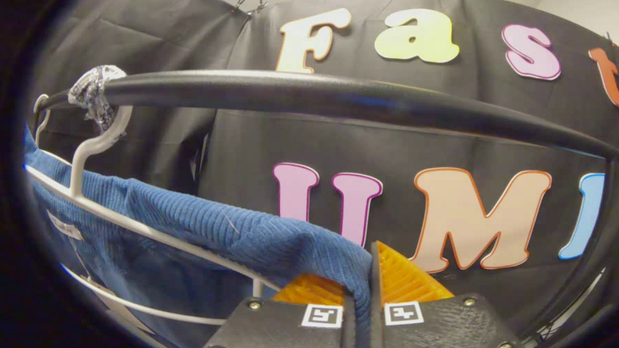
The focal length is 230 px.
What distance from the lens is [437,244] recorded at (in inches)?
16.26

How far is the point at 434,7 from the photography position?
0.42 metres

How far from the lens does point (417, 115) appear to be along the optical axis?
0.243 feet

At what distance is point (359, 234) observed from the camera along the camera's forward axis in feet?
1.60

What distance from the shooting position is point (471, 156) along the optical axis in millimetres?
379

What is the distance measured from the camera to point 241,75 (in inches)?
2.82

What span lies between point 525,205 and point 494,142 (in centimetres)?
19.1

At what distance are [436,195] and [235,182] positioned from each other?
0.55 metres

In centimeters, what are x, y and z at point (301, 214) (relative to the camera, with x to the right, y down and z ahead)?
(-2.3, 11.6, 55.7)

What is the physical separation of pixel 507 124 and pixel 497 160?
1.384ft

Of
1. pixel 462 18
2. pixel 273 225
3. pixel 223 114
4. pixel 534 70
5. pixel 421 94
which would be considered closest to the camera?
pixel 421 94

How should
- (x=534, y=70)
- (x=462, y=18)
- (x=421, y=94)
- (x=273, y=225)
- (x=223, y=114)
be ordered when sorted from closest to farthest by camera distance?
(x=421, y=94)
(x=273, y=225)
(x=534, y=70)
(x=462, y=18)
(x=223, y=114)

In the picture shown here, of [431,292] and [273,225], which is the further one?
[273,225]

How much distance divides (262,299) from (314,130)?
507 millimetres

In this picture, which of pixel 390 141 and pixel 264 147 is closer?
pixel 390 141

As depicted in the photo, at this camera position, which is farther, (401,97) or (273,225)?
(273,225)

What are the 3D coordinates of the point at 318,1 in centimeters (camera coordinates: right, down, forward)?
(-1.8, -77.2, 62.8)

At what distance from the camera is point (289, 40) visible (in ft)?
2.10

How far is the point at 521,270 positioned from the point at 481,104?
2.057ft

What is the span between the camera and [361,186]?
0.48 m

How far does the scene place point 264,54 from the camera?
2.254 feet

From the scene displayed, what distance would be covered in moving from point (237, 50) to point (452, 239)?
1.05m

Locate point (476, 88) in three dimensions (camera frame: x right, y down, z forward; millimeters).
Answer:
(387, -226, 374)
